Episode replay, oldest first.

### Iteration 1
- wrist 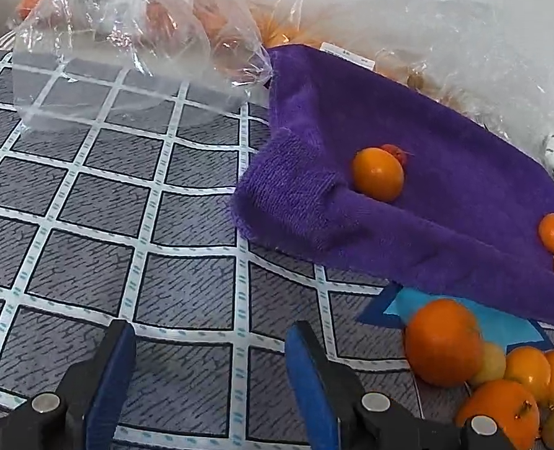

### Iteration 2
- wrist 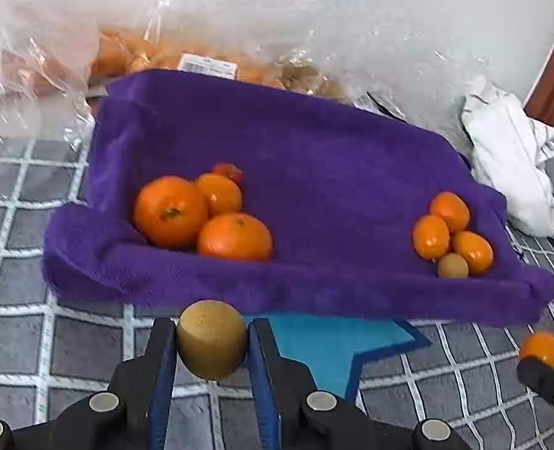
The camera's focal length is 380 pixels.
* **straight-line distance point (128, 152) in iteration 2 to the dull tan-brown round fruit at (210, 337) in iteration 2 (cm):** 16
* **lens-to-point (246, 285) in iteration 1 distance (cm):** 15
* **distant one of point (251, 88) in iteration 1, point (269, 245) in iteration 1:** point (251, 88) in iteration 1
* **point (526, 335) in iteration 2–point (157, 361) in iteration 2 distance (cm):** 33
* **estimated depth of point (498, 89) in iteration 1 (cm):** 42
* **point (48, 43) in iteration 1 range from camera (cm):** 20
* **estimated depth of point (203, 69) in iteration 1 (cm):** 25
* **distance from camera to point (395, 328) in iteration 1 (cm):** 17
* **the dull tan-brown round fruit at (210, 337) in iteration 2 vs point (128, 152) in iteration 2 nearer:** dull tan-brown round fruit at (210, 337) in iteration 2
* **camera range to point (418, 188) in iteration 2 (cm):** 37
